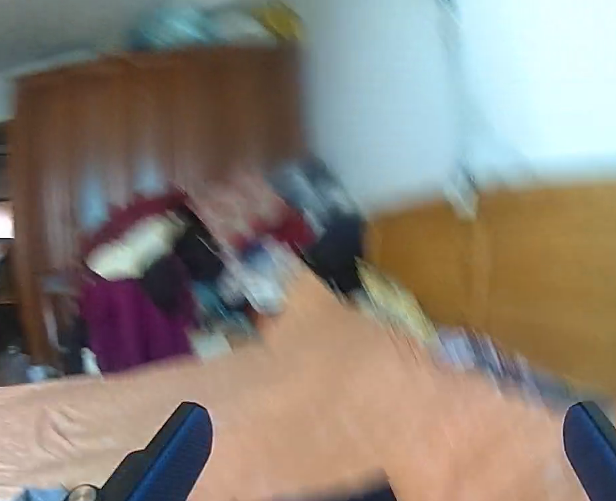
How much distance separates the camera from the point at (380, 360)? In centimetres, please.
96.9
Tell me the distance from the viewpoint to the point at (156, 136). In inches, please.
96.2
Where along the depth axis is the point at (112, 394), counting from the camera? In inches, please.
47.3
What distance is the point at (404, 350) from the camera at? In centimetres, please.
96.6
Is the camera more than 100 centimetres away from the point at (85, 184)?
Yes
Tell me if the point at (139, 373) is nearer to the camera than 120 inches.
Yes
